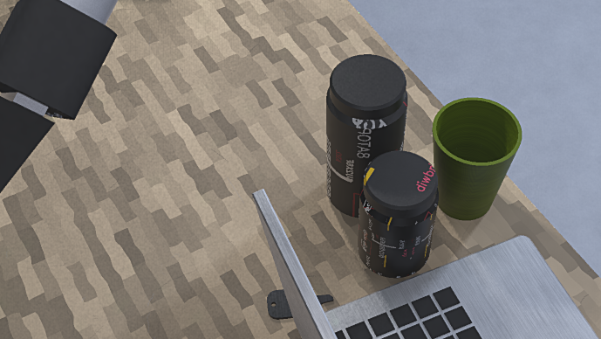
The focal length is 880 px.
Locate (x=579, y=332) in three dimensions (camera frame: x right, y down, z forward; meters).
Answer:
(0.214, 0.125, 0.676)

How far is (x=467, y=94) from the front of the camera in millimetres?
1671

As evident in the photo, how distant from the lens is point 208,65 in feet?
2.88

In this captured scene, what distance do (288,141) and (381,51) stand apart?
14.6 centimetres

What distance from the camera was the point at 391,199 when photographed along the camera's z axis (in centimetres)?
64.8

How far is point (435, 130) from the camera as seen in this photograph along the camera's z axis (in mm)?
700

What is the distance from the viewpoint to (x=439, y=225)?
29.67 inches

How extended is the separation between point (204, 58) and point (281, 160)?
15.2 cm

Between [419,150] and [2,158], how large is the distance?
434 millimetres

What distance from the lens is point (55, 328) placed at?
70.5 cm

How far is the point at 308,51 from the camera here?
885mm

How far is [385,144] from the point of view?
0.68 metres

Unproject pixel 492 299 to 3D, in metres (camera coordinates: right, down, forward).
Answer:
(0.151, 0.102, 0.696)

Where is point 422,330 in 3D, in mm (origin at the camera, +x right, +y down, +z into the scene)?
(94, 124, 680)

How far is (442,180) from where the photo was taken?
72.2 cm
